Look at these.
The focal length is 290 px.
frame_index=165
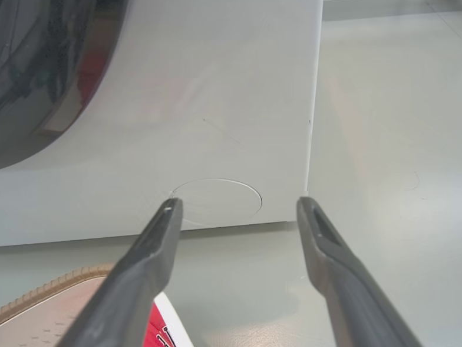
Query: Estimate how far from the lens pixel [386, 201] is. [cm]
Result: 44.2 cm
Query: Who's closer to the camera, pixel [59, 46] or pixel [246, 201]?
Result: Pixel [59, 46]
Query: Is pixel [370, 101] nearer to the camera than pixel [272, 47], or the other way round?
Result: Pixel [272, 47]
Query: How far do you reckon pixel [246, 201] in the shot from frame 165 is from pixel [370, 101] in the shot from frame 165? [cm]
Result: 40.4 cm
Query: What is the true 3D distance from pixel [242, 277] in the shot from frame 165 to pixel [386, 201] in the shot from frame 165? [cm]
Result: 25.7 cm
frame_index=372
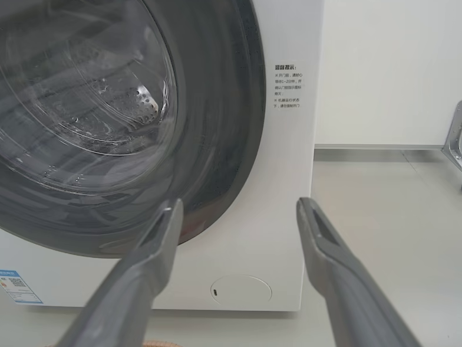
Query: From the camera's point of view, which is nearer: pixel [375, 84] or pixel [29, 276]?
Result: Pixel [29, 276]
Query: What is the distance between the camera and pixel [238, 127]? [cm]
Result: 34.7 cm
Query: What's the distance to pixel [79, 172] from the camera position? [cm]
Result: 43.2 cm
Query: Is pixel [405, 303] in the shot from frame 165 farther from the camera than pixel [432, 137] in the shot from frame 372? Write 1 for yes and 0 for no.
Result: 0
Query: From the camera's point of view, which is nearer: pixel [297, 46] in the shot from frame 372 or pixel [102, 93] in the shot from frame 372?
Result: Pixel [297, 46] in the shot from frame 372
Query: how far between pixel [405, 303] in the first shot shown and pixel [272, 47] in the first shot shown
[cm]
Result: 34.0 cm
